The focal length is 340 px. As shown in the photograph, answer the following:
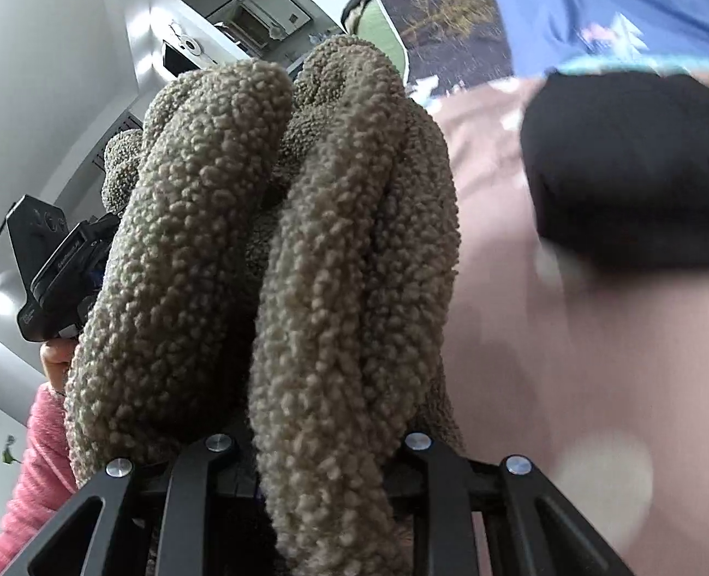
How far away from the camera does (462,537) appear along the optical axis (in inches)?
2.01

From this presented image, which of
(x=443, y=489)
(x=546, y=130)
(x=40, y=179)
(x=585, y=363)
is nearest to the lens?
(x=443, y=489)

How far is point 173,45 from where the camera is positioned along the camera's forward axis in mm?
2142

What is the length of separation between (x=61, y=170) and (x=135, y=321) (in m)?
4.105

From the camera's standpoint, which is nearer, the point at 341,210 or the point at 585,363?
the point at 341,210

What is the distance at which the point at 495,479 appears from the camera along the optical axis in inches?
2.86

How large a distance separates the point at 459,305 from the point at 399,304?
0.731 ft

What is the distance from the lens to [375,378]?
0.079m

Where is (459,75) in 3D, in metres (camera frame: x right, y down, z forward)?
(0.316, -0.603, 0.796)

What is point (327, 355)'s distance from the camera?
0.230ft

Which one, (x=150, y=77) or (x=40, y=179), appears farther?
(x=150, y=77)

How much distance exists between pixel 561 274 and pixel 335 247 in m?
0.222

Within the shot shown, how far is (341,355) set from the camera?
7.3cm

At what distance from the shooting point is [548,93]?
0.303 meters

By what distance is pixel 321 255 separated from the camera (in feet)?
0.257

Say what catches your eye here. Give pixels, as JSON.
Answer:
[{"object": "bed", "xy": [597, 375]}]

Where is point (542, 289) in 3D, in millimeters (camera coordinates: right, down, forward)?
(146, 1, 234)

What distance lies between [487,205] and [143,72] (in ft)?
13.158
